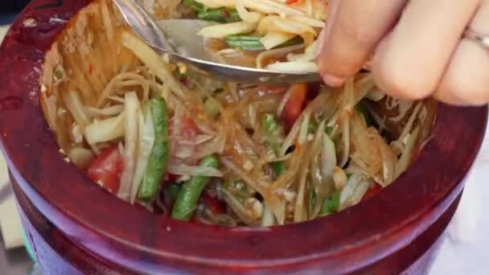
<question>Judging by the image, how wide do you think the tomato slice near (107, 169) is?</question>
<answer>roughly 16 millimeters</answer>
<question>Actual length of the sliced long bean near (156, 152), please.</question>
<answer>roughly 40 millimeters</answer>
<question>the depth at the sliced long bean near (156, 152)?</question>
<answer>roughly 424 millimeters</answer>
